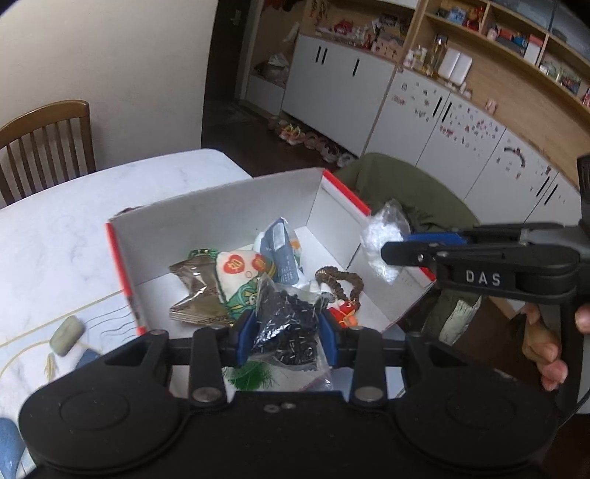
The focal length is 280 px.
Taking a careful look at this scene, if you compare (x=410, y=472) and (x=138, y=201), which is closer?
(x=410, y=472)

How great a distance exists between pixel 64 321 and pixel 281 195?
31.1 cm

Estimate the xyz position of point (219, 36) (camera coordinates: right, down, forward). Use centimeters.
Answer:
(-71.0, -216.4, 206.7)

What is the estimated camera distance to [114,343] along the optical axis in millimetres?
243

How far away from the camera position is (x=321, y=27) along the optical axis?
182.0 cm

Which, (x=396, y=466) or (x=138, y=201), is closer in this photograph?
(x=396, y=466)

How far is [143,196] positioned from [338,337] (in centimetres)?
41.1

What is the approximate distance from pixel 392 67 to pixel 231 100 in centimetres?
194.4

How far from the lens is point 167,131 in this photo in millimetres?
1091

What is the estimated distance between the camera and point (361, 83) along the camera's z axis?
1653 mm

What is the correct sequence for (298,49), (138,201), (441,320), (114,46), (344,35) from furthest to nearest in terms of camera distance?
(298,49)
(344,35)
(114,46)
(441,320)
(138,201)

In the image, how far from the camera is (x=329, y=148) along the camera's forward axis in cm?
217.3

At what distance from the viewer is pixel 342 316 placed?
0.961 feet

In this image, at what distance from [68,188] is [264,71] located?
258.9 cm

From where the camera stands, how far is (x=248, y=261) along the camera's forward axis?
0.874ft

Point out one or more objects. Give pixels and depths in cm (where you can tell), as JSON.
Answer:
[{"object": "red-and-white cardboard box", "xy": [222, 210], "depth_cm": 30.5}, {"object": "brown bead string", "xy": [340, 278]}]

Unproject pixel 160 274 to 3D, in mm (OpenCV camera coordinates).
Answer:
(-158, 28, 309)

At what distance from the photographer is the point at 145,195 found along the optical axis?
0.40 metres
